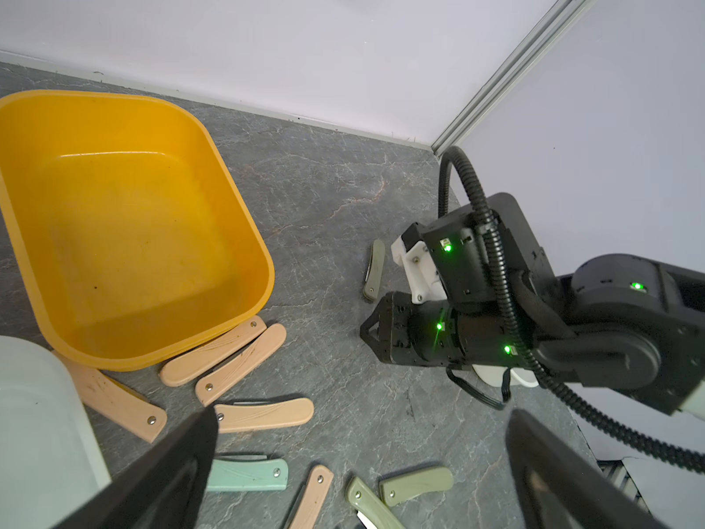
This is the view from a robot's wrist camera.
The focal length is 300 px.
* **which nearer the teal knife at pixel (246, 474) vs the lone olive knife at pixel (374, 270):** the teal knife
* **depth of pixel (224, 501):** 0.246 metres
* **pixel (368, 388) depth (from camera):** 0.358 metres
* **distance from camera to the grey worktop at pixel (328, 191):** 0.477 metres
* **pixel (642, 25) z distance from camera:** 0.486 metres
* **more distant: pixel (424, 30) or pixel (117, 438):** pixel (424, 30)
